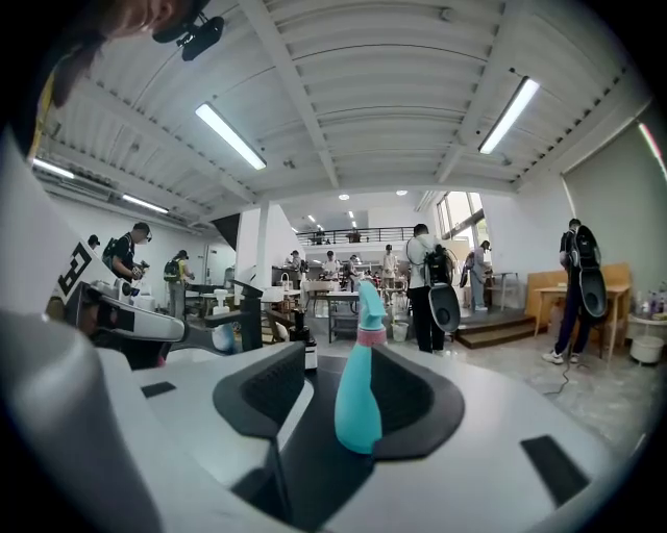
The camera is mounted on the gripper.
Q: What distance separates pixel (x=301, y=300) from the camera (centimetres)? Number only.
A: 301.1
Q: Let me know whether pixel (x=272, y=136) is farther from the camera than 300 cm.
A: no
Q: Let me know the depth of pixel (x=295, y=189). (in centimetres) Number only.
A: 294.6
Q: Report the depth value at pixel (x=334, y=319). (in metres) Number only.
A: 2.720
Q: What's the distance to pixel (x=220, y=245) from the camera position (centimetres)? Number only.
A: 485.6
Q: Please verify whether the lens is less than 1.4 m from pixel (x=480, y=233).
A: no
